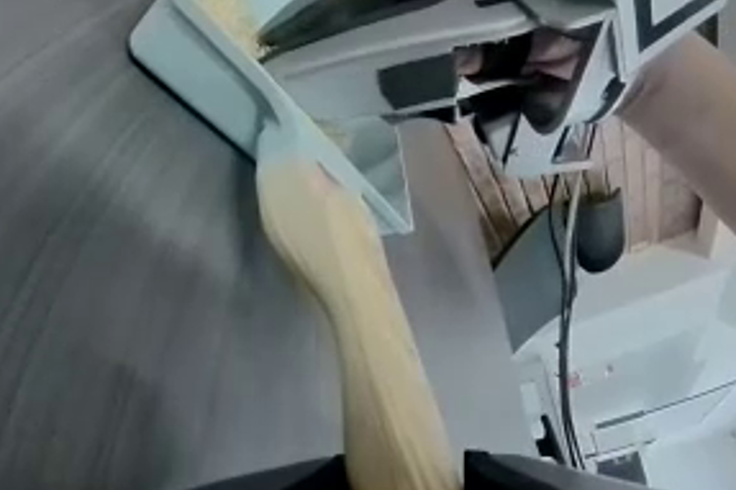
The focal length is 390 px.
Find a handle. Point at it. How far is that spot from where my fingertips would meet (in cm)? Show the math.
Where the fingertips would meet: pixel (431, 449), depth ~ 11.0 cm
Handle: pixel (401, 463), depth ~ 8.0 cm
Ahead = object depth - fingertip depth = 8.0 - 11.0 = -3.0 cm
Right of the fingertips ~ -0.9 cm
Down from the fingertips ~ -1.1 cm
Total distance = sqrt(ahead**2 + right**2 + down**2) = sqrt((-3.0)**2 + (-0.9)**2 + (-1.1)**2) = 3.3 cm
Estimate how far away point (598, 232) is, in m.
1.061
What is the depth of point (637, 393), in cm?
180.7
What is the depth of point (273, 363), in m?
0.132
